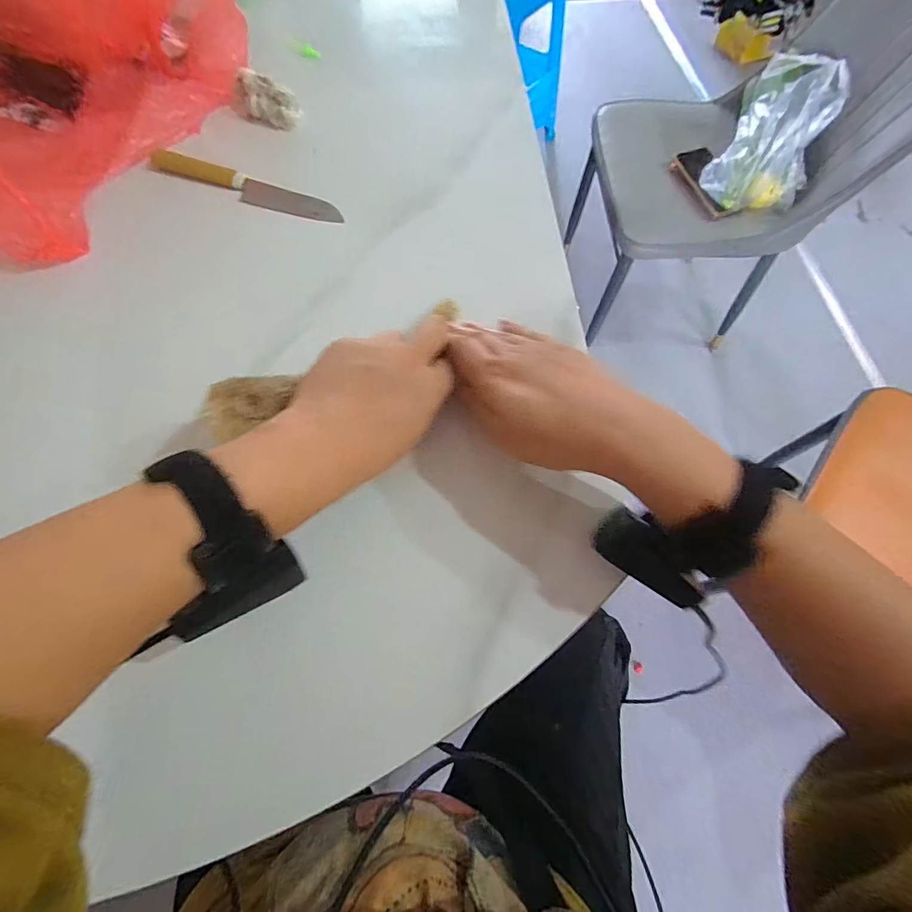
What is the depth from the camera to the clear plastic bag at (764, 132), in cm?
84.7
